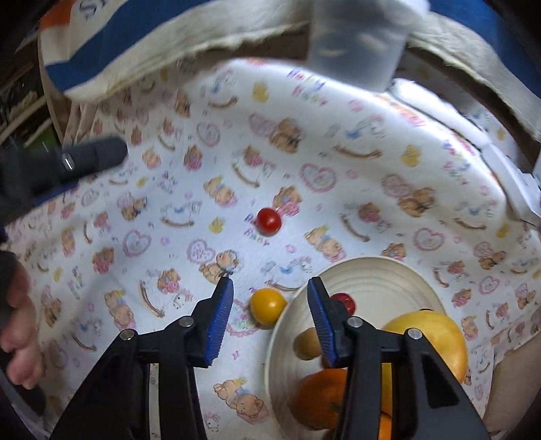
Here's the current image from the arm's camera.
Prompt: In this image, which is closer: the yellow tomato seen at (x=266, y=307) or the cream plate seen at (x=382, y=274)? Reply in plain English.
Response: Should be the yellow tomato.

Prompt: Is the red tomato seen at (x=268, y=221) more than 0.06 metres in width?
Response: Nope.

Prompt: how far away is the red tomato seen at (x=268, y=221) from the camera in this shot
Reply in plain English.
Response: Maybe 0.202 metres.

